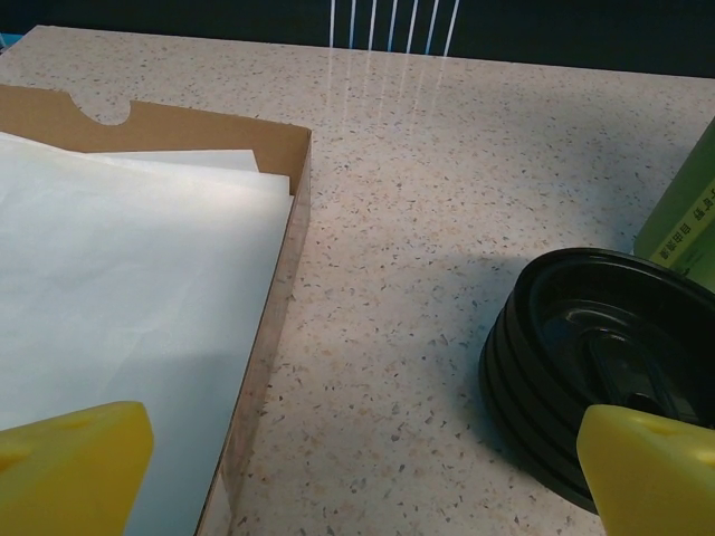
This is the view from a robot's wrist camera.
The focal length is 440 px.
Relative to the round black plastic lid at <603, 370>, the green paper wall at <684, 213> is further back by 0.044 meters.
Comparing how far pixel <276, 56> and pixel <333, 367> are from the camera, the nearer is pixel <333, 367>.
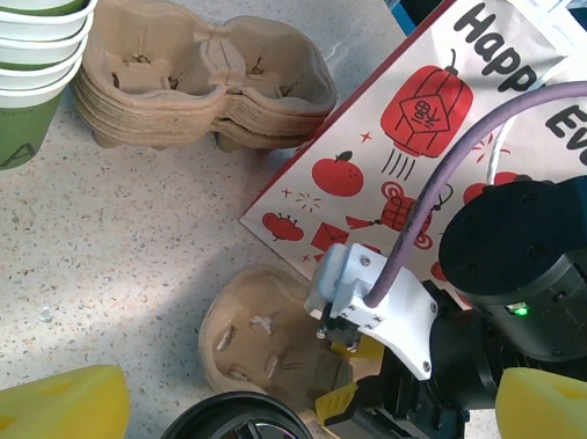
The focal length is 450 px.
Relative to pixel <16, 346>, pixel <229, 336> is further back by 0.049 meters.
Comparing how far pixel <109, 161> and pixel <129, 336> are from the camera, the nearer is pixel <129, 336>.
